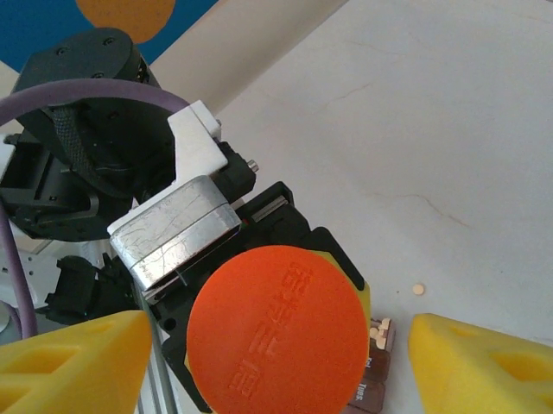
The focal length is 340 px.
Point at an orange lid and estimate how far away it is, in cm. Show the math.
Pixel: (276, 332)
Opposite edges: (187, 329), (367, 329)
Size in pixels = 367 - 187 = 180 px
Physical size ~ 4.7 cm
Distance = focal length * physical size / size in pixels = 340 * 4.7 / 180 = 8.9 cm
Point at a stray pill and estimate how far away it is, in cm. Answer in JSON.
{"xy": [418, 289], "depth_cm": 36.6}
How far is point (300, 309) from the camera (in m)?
0.088
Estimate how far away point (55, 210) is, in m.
0.208
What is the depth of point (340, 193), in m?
0.465
